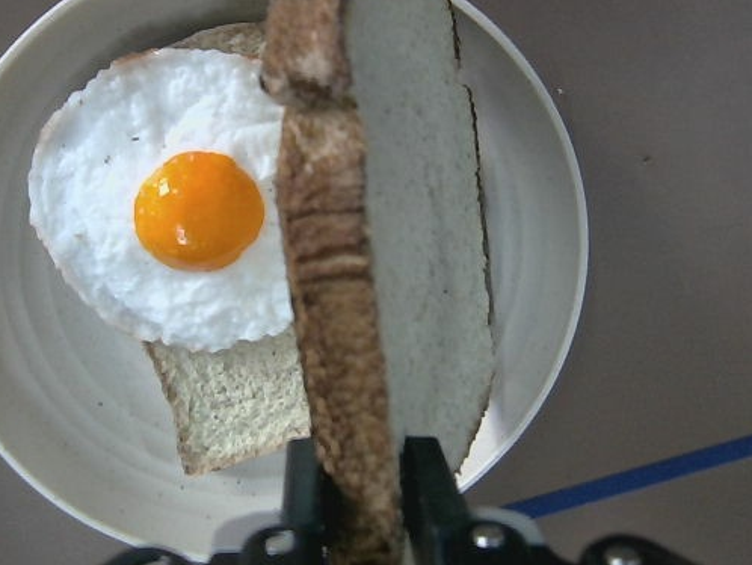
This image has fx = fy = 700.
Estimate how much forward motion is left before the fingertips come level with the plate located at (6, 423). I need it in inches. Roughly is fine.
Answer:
The plate located at (6, 423) is 2 in ahead.
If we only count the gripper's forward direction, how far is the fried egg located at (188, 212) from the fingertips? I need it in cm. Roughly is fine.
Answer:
4 cm.
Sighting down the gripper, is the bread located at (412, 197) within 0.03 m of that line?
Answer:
Nope.
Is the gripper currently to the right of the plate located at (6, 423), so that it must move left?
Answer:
Yep.
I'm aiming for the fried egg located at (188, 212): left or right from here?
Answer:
It's left for the fried egg located at (188, 212).
